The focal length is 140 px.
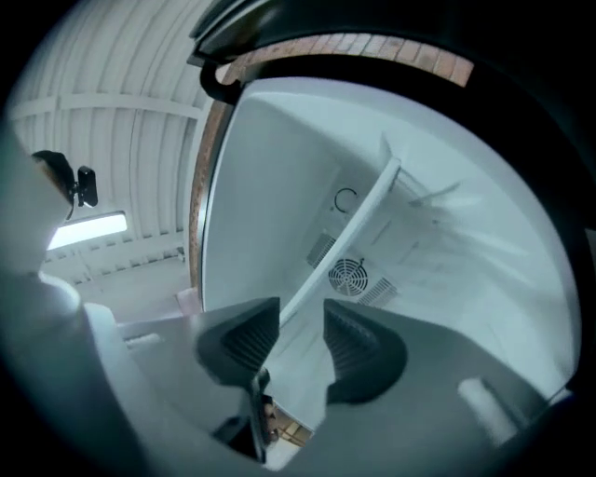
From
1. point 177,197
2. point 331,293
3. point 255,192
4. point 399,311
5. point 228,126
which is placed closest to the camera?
point 228,126

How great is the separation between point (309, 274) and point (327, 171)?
224mm

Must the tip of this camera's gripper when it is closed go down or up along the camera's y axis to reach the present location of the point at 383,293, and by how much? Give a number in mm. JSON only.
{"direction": "down", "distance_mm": 57}

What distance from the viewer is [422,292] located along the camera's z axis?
0.625 feet

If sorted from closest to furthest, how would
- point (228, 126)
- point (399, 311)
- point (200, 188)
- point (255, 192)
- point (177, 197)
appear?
point (228, 126) < point (255, 192) < point (399, 311) < point (200, 188) < point (177, 197)

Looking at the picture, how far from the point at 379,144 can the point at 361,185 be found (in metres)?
0.174

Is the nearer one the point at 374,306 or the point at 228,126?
the point at 228,126

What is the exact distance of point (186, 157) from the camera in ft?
3.825

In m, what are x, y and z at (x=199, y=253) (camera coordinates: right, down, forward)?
(-0.129, 0.024, 0.157)

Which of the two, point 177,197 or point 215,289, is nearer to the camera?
point 215,289

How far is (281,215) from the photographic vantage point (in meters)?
0.202

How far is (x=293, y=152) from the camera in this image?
139 millimetres

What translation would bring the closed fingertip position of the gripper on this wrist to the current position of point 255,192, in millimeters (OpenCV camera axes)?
(-41, -99, 37)

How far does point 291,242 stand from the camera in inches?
10.97

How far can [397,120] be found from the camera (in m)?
0.040

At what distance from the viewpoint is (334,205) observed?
0.856ft

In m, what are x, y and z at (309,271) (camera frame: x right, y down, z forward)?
(0.022, 0.086, 0.321)

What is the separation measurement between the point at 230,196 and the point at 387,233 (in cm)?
23.4

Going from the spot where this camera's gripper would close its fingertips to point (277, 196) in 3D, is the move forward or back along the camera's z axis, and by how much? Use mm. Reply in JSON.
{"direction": "forward", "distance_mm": 64}

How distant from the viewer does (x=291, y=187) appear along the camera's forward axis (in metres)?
0.177

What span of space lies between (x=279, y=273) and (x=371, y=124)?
0.322m

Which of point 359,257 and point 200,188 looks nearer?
point 359,257

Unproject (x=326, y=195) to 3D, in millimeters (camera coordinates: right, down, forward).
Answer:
(50, -76, 260)

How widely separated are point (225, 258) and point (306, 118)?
0.178m

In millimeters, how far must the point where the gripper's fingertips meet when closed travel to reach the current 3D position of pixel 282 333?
236

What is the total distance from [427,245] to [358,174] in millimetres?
163

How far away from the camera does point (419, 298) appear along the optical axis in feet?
0.638
